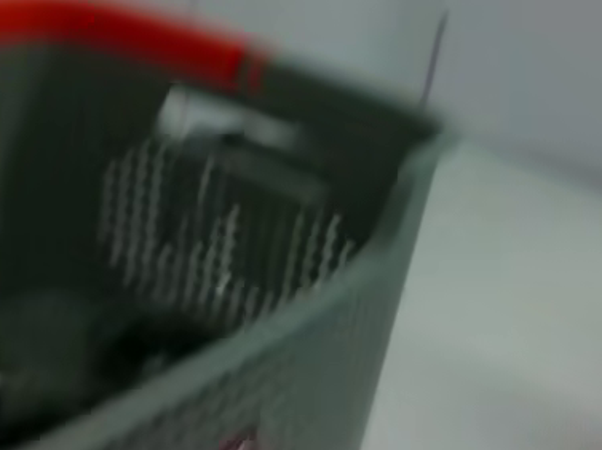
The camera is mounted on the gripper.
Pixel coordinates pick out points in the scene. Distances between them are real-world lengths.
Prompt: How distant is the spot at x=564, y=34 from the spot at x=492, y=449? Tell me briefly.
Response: Straight line: 51.3 centimetres.

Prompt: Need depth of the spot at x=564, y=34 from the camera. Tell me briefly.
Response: 92.3 centimetres from the camera.

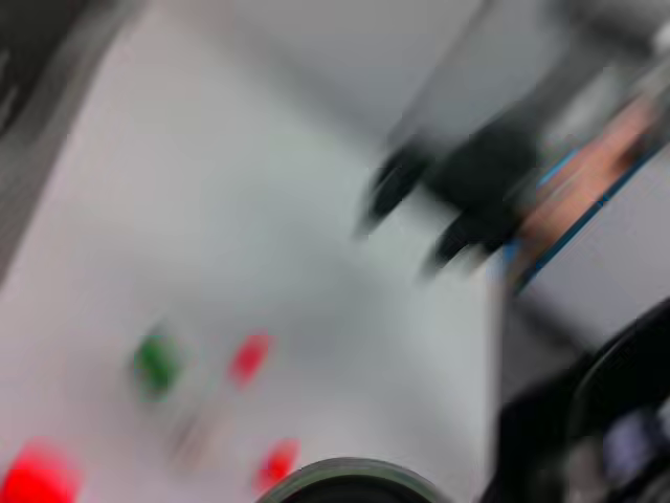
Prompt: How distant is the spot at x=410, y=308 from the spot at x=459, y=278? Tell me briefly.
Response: Straight line: 9.5 centimetres.

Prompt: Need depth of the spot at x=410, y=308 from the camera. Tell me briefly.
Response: 53.6 centimetres from the camera.

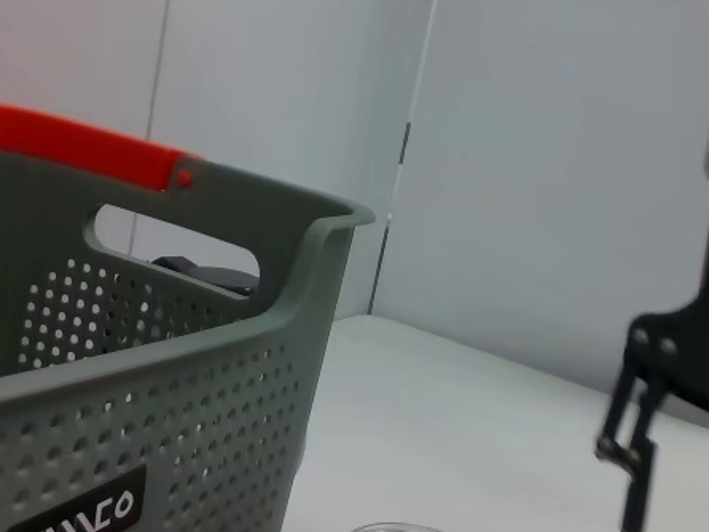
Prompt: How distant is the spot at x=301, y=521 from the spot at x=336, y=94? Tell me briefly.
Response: Straight line: 43.5 centimetres.

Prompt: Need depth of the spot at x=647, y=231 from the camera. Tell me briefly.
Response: 91.8 centimetres from the camera.

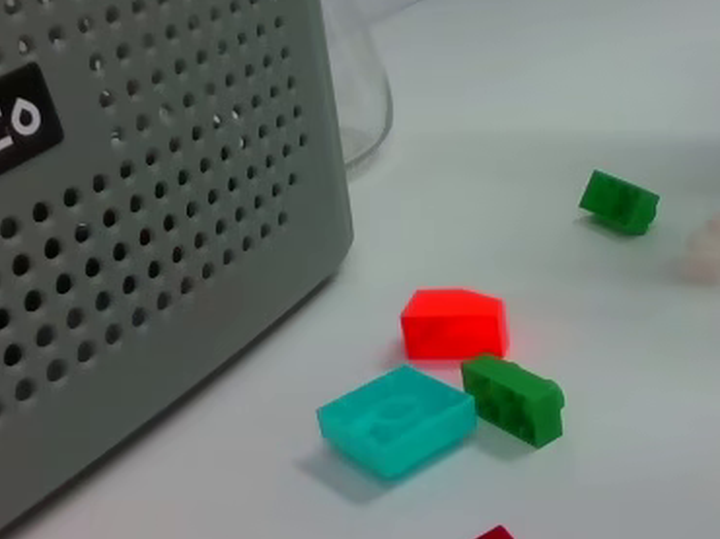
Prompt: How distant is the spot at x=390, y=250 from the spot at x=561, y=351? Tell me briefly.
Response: Straight line: 11.5 centimetres.

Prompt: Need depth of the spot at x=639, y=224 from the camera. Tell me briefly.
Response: 43.0 centimetres from the camera.

